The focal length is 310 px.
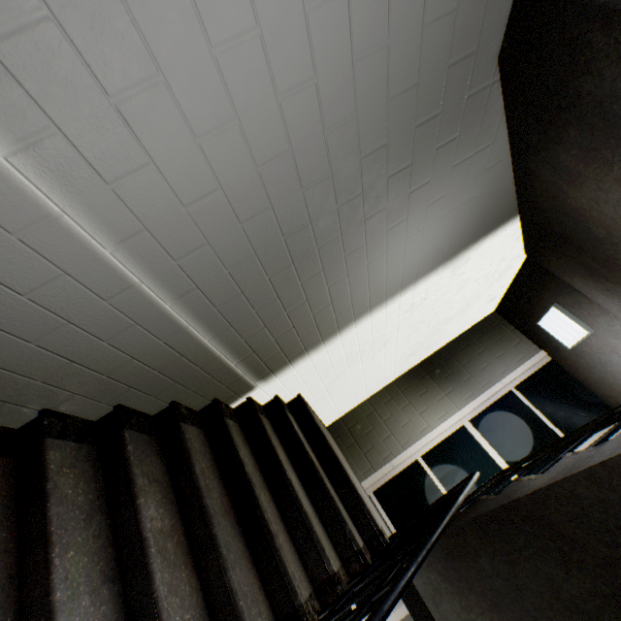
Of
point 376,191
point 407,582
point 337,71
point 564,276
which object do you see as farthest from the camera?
point 564,276

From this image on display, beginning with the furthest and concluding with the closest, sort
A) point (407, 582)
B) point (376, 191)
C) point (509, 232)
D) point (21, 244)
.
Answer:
point (509, 232) → point (376, 191) → point (407, 582) → point (21, 244)

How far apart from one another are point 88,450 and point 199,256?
48.7 inches

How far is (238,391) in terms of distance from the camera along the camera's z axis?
2.51m

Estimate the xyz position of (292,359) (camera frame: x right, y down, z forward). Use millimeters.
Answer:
(-151, 413, 2619)

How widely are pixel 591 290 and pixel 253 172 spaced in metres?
3.72

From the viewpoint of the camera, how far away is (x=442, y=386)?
4.72 m

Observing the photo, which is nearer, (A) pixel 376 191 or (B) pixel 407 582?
(B) pixel 407 582

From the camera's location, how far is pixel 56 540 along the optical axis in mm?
1248

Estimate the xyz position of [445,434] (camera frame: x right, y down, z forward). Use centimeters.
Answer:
(197, 180, 453)

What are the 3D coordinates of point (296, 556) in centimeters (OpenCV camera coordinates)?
(-9, 158, 200)

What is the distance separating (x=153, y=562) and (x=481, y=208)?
10.1 ft

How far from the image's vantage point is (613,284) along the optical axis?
106 inches

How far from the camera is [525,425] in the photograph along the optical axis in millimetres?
4414

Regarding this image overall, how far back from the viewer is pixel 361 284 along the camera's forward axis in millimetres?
2354

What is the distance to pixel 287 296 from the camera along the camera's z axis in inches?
77.9

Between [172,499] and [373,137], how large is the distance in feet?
7.25

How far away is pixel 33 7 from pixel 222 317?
4.32 feet

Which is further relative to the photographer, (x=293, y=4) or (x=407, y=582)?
(x=407, y=582)

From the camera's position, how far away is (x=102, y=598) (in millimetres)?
1282

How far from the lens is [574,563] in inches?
51.9

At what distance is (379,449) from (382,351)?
5.54 ft

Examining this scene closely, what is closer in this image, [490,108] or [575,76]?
[575,76]
